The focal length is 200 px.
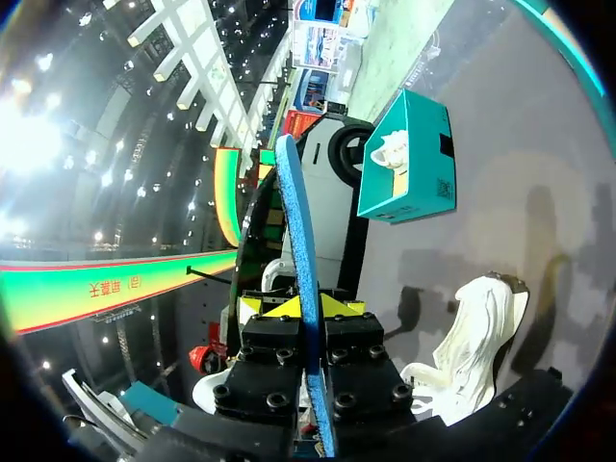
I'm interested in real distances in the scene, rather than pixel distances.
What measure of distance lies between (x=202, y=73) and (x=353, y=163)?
19.621 ft

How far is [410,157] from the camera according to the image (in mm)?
378

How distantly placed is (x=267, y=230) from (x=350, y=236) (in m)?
1.160

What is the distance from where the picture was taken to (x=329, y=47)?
4.911 meters

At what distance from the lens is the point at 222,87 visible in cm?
572.2

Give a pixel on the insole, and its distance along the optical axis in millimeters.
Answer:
[299, 240], 90 millimeters

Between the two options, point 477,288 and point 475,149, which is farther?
point 475,149

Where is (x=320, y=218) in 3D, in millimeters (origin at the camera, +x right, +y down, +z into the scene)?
(110, -36, 2704)

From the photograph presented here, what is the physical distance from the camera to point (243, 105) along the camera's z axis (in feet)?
21.962

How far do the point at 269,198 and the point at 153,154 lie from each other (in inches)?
173.52

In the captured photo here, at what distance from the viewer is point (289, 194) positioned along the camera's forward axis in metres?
0.091

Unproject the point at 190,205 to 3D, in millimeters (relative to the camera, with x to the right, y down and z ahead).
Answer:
(-4201, -553, 6101)

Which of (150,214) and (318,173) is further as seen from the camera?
(150,214)

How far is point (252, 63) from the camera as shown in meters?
6.356

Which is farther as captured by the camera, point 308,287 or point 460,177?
point 460,177

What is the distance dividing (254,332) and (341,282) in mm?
2741

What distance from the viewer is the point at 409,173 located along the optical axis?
1.225 ft

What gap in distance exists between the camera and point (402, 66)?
7.181 feet
